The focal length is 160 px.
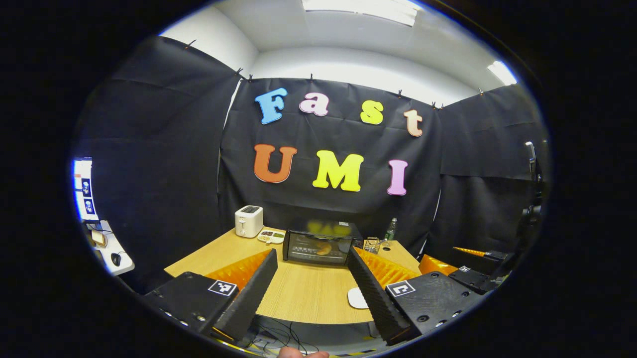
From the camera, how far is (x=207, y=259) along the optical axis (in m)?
0.46

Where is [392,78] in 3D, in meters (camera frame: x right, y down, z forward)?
(0.654, -1.040, 0.987)

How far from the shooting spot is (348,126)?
1025 millimetres

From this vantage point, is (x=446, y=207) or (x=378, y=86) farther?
(x=378, y=86)

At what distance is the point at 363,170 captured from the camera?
1038 millimetres

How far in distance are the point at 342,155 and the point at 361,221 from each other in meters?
0.52

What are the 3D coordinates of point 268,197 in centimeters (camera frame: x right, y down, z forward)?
(-32.7, 10.6, 102.8)

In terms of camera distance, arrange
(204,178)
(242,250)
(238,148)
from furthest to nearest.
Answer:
(238,148)
(204,178)
(242,250)

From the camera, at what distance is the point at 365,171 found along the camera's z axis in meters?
1.04

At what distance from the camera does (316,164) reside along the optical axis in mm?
1041

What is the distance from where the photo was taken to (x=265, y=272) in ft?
0.34

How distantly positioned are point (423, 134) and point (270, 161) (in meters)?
1.16

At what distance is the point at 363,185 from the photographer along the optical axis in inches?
40.82

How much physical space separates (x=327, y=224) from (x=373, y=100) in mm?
1065

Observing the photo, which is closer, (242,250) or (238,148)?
(242,250)

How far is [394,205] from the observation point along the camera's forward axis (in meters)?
1.02

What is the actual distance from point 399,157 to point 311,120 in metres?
0.69

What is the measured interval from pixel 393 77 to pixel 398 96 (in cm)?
25.7

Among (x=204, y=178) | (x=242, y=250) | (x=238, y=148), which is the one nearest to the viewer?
(x=242, y=250)

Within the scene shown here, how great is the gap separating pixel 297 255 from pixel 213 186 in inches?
30.37

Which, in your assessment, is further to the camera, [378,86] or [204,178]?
[378,86]

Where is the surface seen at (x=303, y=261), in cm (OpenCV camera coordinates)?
(-6.0, 37.1, 58.7)

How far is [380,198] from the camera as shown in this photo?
3.356 feet
